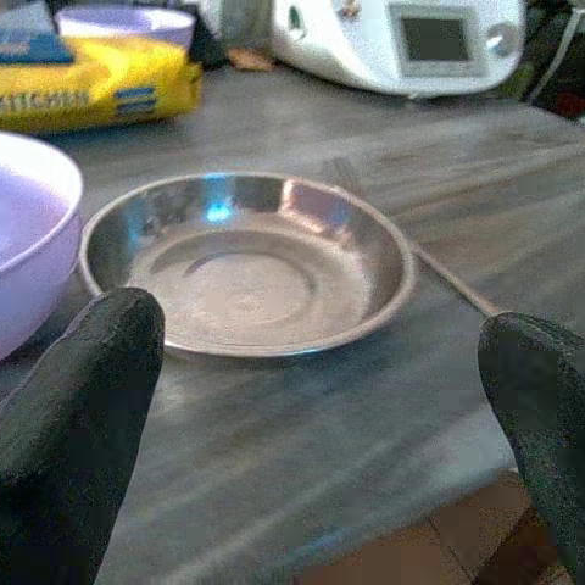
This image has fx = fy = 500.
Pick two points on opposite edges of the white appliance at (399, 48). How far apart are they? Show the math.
Real size ≈ 31.1 cm
Edges: (272, 48), (522, 48)
Size in pixels = 522 − 272 = 250 px
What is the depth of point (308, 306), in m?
0.250
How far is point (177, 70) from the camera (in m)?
0.399
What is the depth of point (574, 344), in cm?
7.8
